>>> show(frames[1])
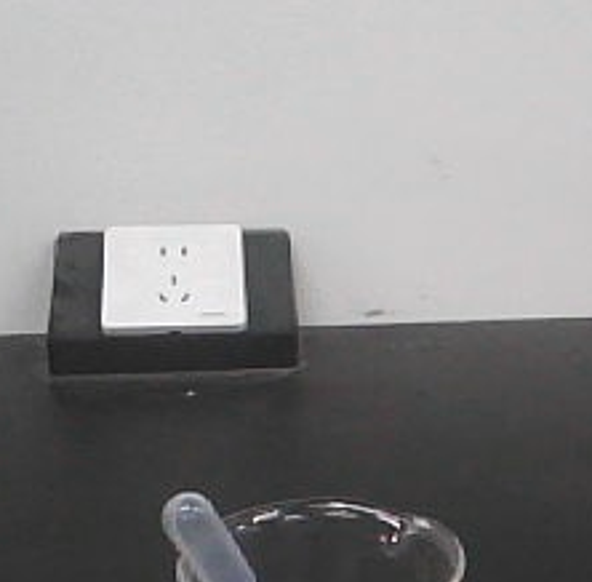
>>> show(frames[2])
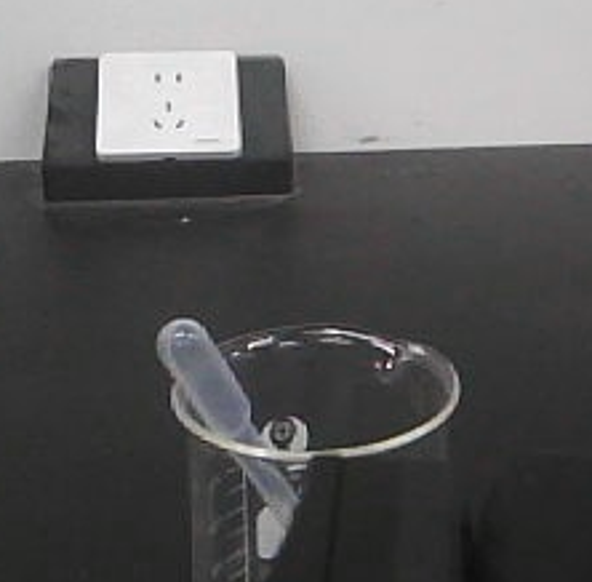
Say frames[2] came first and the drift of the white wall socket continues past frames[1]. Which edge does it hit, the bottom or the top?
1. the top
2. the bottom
2. the bottom
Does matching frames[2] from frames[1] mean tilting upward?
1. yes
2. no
2. no
